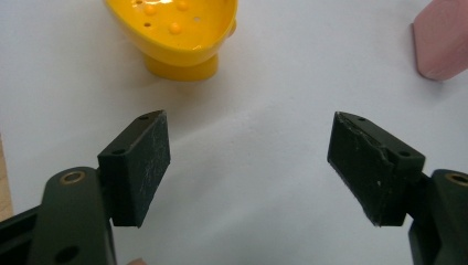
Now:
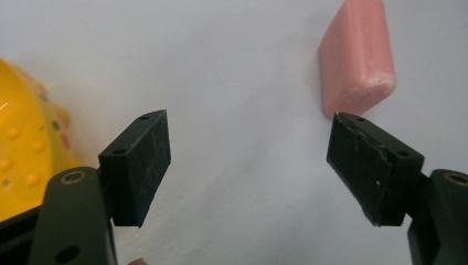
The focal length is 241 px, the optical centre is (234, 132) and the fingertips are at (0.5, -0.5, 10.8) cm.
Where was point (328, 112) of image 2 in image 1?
[424, 70]
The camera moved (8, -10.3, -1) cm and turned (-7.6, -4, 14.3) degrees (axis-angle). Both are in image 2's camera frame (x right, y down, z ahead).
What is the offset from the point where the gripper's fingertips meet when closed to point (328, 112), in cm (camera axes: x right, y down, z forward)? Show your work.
Match in image 1: (424, 70)
Lens distortion: small
Corrected for the turn = (424, 70) rotated by (7.6, 4, -14.3) degrees = (437, -24)
Disparity in y = -24 - 112 = -136 px
Pixels from centre = -24 - 132 = -156 px
Depth = (focal length * move down - pixels from centre * move ahead) / disparity = (241 * (-10.3) - (-156) * (-1)) / (-136) = (-2482.3 - 156) / (-136) = -2638.3 / (-136) = 19.4 cm
Right of the camera = (x - centre x) * depth / focal length = (328 - 234) * 19.4 / 241 = 7.6 cm
Down from the camera = (y - centre y) * depth / focal length = (112 - 132) * 19.4 / 241 = -1.6 cm
From the fingertips = (right, down, depth) - fingertips = (7.6, -1.6, 19.4) - (0.5, -0.5, 10.8) = (7.1, -1.1, 8.6) cm
Between the fingers? no
